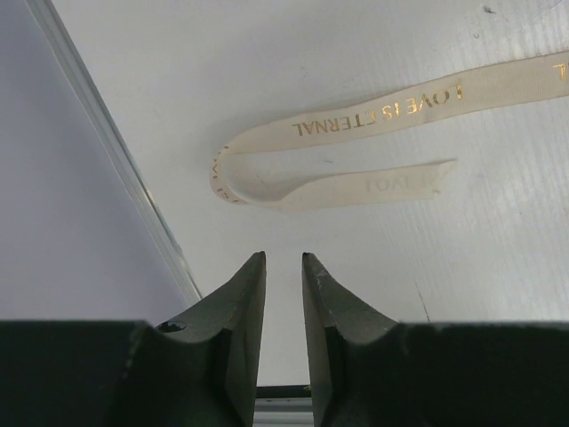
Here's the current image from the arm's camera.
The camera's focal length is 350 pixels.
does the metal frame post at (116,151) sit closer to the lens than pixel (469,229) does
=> no
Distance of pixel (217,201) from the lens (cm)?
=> 30.3 cm
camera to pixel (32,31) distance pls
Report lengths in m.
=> 0.333 m
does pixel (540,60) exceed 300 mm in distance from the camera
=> no
